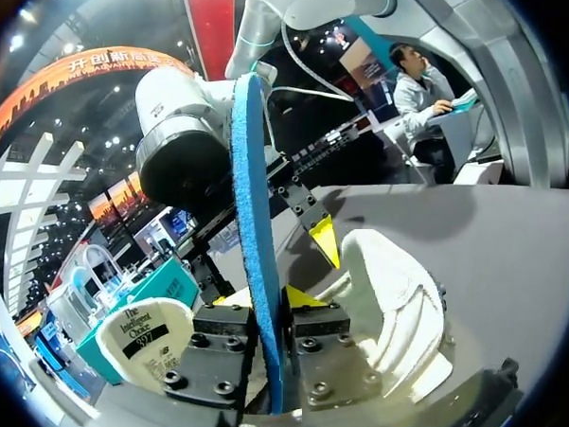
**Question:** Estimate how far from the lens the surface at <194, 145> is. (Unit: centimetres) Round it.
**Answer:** Approx. 12 centimetres.

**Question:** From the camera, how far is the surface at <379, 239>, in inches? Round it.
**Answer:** Approx. 4 inches.

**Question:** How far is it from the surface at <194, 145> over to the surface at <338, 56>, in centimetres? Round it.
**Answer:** Approx. 519 centimetres.

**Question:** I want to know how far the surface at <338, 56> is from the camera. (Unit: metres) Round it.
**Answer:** Approx. 3.54 metres.

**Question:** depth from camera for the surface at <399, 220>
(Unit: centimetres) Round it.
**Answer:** Approx. 30 centimetres.

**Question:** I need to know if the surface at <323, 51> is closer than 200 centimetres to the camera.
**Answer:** No.

